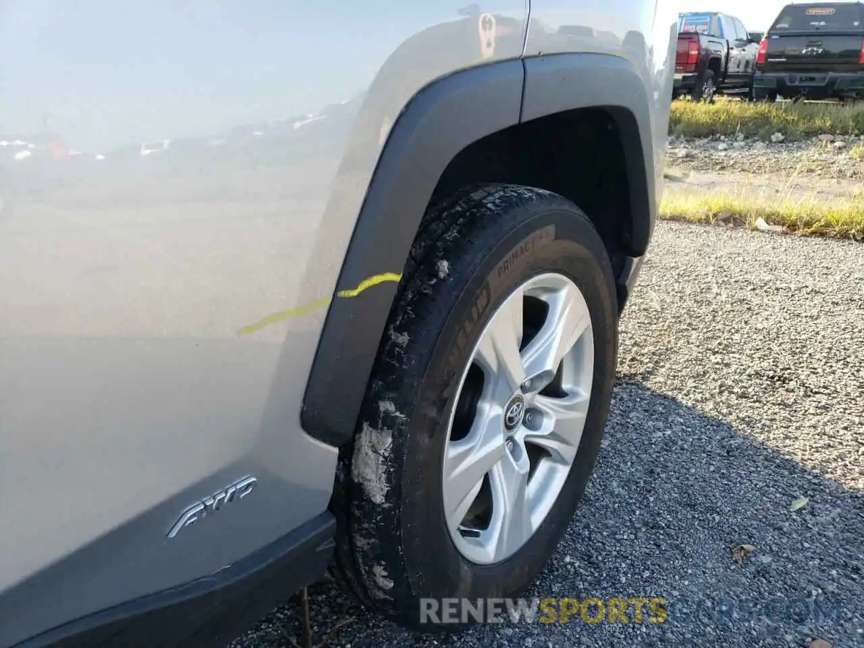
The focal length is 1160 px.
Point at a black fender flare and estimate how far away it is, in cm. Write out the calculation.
Pixel: (418, 178)
Edges: (301, 423), (591, 54)
Size in pixels = √((591 - 301)² + (423 - 54)²) = 469 px
Physical size ≈ 65.0 cm
Distance = focal length × physical size / size in pixels = 1160 × 65.0 / 469 = 160.8 cm
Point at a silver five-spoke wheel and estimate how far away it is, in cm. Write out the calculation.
Pixel: (518, 418)
Edges: (476, 561), (559, 275)
Size in pixels = √((559 - 476)² + (561 - 275)²) = 298 px
Physical size ≈ 50.5 cm
Distance = focal length × physical size / size in pixels = 1160 × 50.5 / 298 = 196.6 cm
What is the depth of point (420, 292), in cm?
171.0
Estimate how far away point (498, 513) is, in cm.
196.0
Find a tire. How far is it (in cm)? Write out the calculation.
Pixel: (429, 392)
Edges: (391, 617), (530, 188)
Size in pixels = √((530 - 391)² + (617 - 188)²) = 451 px
Physical size ≈ 68.0 cm
Distance = focal length × physical size / size in pixels = 1160 × 68.0 / 451 = 174.9 cm
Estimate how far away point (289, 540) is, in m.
1.618
